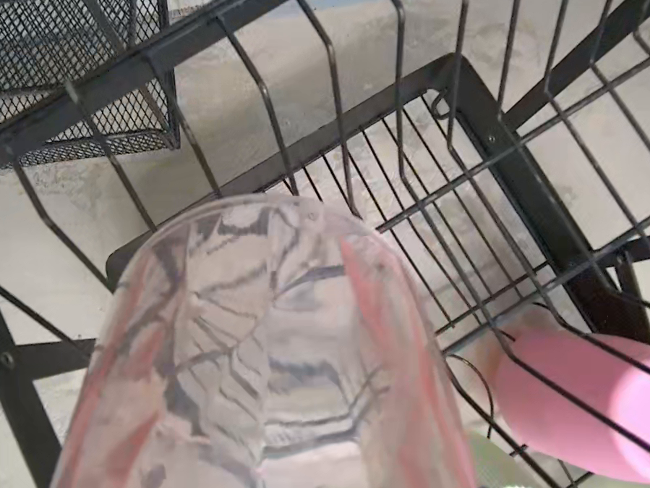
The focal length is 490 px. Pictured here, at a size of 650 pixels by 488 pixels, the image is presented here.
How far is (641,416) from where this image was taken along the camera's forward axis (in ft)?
0.860

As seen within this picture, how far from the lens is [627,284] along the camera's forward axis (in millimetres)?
321

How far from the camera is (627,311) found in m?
0.324

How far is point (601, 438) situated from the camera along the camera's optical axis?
0.266 metres

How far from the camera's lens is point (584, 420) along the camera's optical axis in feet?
0.896

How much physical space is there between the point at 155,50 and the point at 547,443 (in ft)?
0.950

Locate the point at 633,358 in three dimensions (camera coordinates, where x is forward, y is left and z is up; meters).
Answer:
(0.270, -0.153, -0.054)

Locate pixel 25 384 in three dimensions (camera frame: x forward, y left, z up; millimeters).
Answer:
(129, 86, -37)

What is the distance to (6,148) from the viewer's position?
0.448 ft

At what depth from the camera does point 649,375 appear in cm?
26.4

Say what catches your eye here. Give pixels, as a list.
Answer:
- translucent reddish-pink cup [265, 419]

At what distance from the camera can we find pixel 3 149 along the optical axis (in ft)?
0.447
